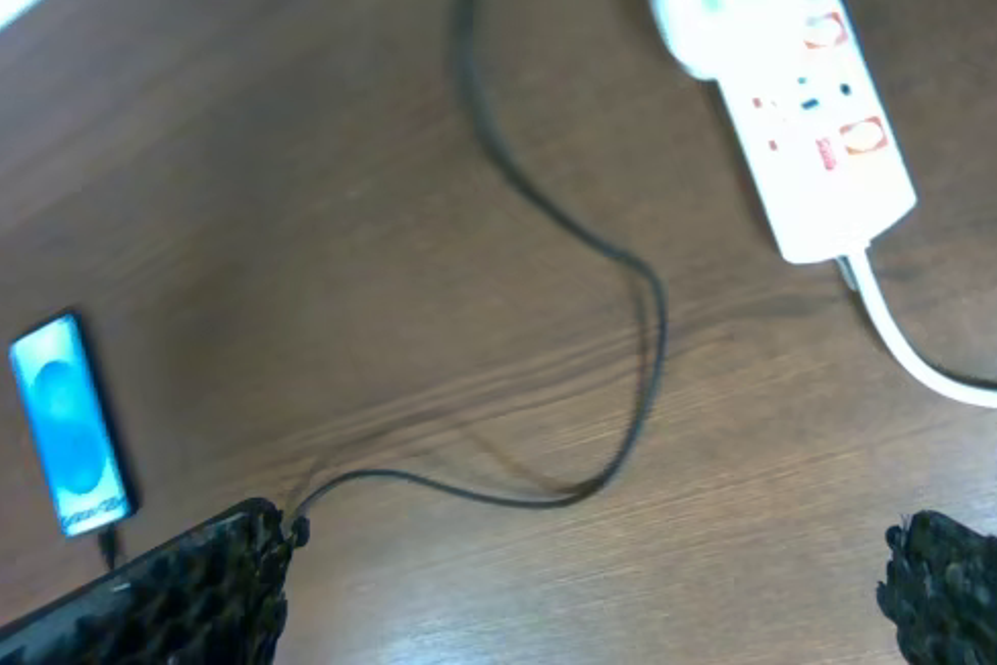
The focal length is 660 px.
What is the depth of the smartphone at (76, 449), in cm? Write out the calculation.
Real size ≈ 15.6 cm
Edges: (40, 327), (99, 527)
Apparent size = √((99 − 40)² + (527 − 327)²) = 209 px
Depth = focal length × real size / apparent size = 660 × 15.6 / 209 = 49.3 cm
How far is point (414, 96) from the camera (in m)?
0.410
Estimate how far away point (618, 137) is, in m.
0.373
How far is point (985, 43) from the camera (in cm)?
31.8
